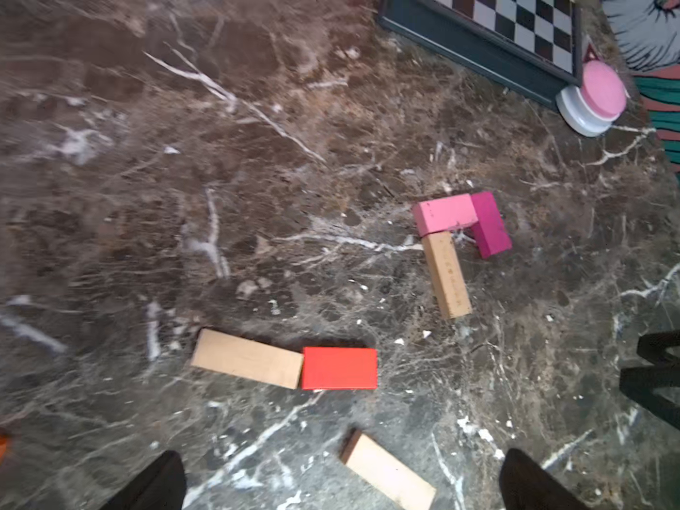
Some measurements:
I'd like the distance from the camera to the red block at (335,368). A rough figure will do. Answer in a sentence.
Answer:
The range from the camera to the red block at (335,368) is 25 cm.
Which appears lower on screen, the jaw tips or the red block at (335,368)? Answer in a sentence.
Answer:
The jaw tips are lower in the image.
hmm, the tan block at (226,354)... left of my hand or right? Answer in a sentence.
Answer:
To reach the tan block at (226,354), the hand has to go left.
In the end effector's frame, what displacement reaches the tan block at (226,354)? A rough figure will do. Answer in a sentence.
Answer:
Move 8 cm to the left, 6 cm down and 12 cm forward.
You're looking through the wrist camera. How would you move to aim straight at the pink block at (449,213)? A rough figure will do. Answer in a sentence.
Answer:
Relative to where the gripper currently aims, the pink block at (449,213) lies 11 cm to the right and 0 cm up.
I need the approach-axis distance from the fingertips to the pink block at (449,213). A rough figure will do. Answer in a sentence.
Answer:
Looking down the gripper's axis, the fingertips are behind the pink block at (449,213) by 25 cm.
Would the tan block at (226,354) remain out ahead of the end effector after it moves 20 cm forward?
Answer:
No
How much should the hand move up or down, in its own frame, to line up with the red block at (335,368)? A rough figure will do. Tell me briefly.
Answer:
Shift 8 cm down.
